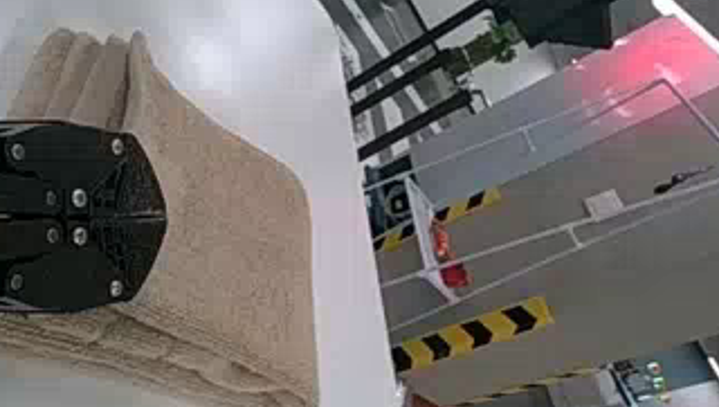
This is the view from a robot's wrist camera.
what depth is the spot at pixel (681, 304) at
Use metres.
2.04 m.
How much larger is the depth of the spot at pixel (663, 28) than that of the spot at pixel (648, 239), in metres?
0.52 m.
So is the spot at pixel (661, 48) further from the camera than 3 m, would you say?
No.
